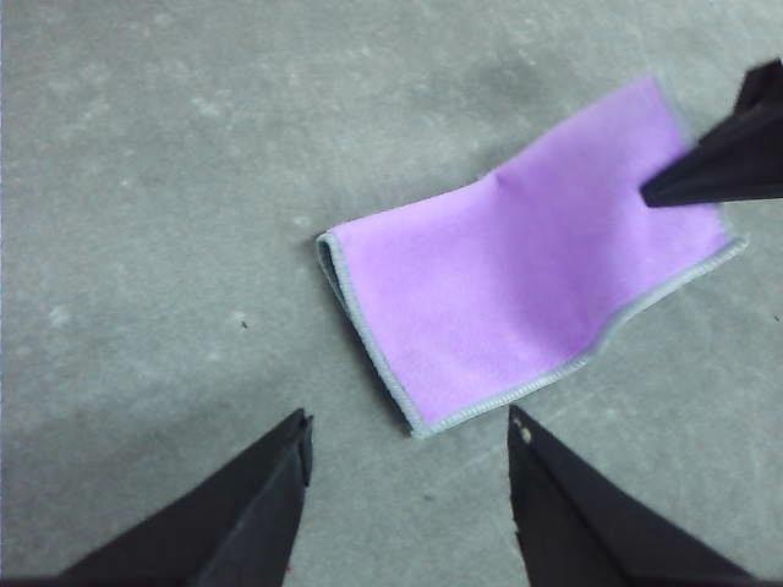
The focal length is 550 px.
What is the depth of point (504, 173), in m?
0.35
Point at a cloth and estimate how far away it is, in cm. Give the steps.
Location: (480, 290)
Edge pixels: (493, 172), (585, 361)
Size in the image = √((585 - 493)² + (361 - 172)²) = 210 px
Real size ≈ 13.1 cm
Distance from the camera = focal length · real size / size in the image = 550 · 13.1 / 210 = 34.3 cm
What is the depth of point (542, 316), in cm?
32.5
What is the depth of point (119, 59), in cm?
33.2
